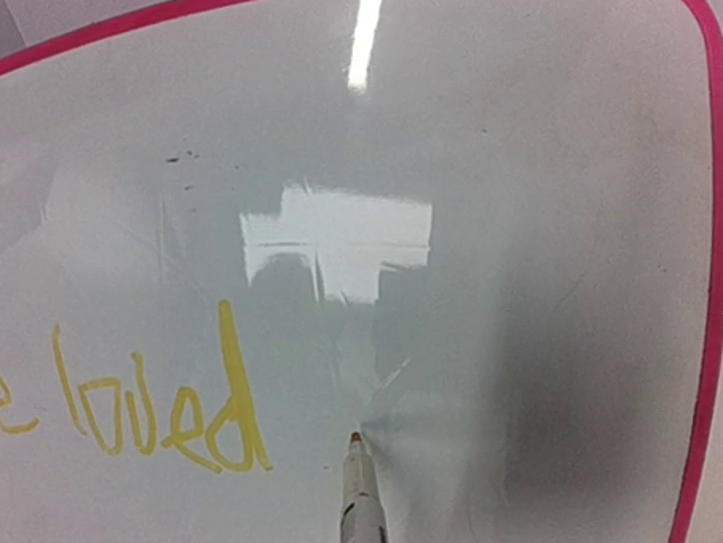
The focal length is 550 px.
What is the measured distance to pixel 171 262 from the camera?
0.532 feet

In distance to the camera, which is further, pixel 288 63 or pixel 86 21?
pixel 86 21

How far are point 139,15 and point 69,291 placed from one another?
9.3 cm

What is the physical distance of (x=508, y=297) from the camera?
0.508ft

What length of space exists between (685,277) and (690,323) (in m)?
0.016

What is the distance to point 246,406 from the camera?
17.2 centimetres

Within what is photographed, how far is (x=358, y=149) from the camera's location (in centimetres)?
14.9

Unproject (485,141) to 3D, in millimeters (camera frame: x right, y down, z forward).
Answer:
(34, -36, 145)

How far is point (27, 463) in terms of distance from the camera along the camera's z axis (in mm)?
190

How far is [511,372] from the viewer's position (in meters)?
0.160

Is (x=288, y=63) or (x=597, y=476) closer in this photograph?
(x=288, y=63)

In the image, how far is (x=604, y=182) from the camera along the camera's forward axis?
14.4 cm

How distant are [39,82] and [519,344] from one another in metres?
0.173

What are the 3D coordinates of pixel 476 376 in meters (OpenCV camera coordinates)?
(0.035, 0.031, 0.162)

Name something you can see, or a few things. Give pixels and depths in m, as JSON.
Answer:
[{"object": "marker", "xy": [359, 515], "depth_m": 0.110}]

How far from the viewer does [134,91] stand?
150 mm

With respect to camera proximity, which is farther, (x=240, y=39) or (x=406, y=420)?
(x=406, y=420)

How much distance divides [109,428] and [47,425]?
0.031 metres
